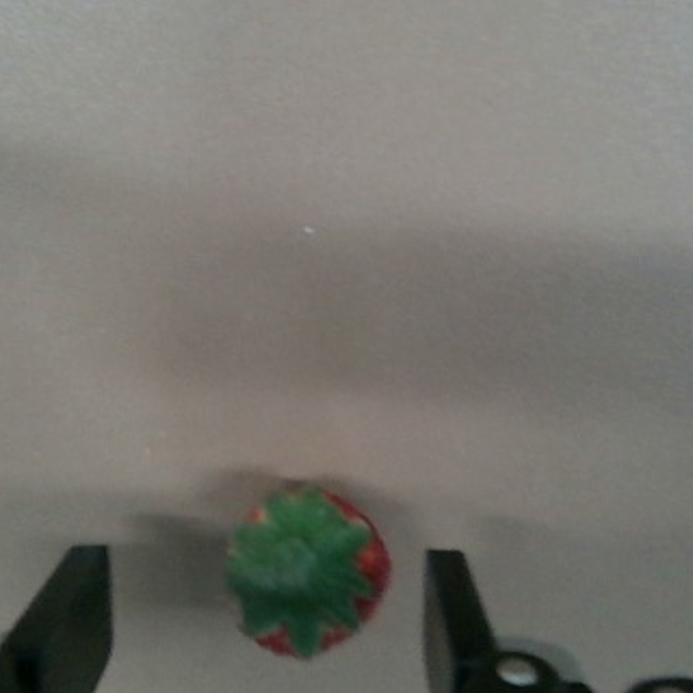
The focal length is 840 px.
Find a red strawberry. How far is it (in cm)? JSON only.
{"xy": [306, 561], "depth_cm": 15.9}
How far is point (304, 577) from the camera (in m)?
0.16
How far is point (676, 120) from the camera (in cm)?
16.2
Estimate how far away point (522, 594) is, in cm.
18.2
